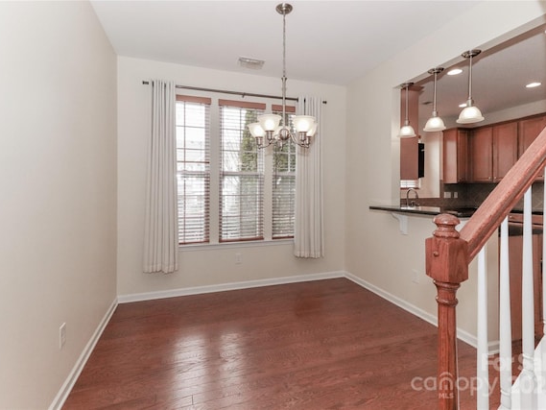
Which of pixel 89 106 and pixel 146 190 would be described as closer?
pixel 89 106

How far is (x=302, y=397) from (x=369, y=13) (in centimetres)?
304

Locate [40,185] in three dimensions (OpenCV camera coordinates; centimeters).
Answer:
(-126, -10, 160)

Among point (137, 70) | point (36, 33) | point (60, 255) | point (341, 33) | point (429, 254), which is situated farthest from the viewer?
point (137, 70)

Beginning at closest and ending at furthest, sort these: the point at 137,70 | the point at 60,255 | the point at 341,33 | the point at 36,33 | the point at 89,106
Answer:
the point at 36,33, the point at 60,255, the point at 89,106, the point at 341,33, the point at 137,70

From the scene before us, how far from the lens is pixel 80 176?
2.18m

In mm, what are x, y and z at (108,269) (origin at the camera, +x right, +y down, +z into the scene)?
(-1697, 666, 3040)

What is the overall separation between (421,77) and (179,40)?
257 cm

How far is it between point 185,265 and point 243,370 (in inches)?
71.6

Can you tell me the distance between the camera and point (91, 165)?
2.45 m

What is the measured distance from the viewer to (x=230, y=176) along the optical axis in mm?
3802

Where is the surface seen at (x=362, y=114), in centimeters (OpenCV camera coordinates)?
(120, -121, 395)

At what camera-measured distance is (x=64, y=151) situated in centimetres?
191

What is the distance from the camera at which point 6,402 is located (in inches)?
50.8

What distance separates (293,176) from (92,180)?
2.43 metres

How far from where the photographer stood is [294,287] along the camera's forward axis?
3931mm

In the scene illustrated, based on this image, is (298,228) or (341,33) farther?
(298,228)

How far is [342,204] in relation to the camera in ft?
14.3

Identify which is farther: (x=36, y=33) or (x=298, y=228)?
(x=298, y=228)

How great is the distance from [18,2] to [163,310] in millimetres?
2774

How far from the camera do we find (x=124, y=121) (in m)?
3.37

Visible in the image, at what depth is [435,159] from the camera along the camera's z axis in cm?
623

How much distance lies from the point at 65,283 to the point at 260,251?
2383 millimetres
